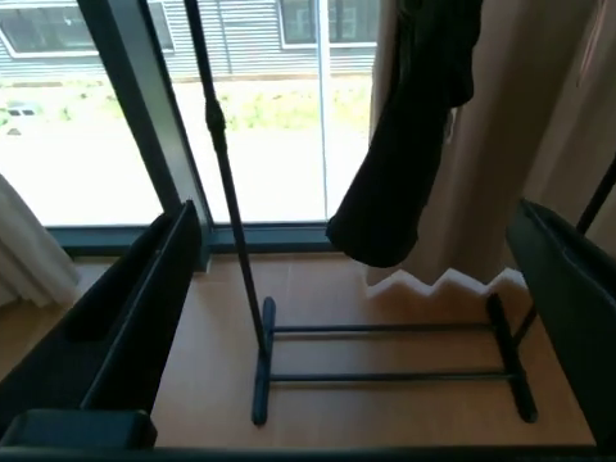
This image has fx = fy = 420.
In this image, is the spot at pixel <498, 293> over 3.3 meters away from the camera? True or false?

false

Find the depth of the spot at pixel <16, 293>. A rough figure will do.

1.5 meters

What's the camera's distance to the spot at pixel <121, 149>? A rough figure will do.

1.3 meters

Which is the far one, the spot at pixel <413, 407> or the spot at pixel <82, 239>?

the spot at pixel <82, 239>

I'd like the distance from the camera to the spot at pixel <565, 162>. A rough figure will do.

1.1 meters

Does the gap between the lens and the spot at pixel <408, 392> exceed 0.8 meters? True or false?

true

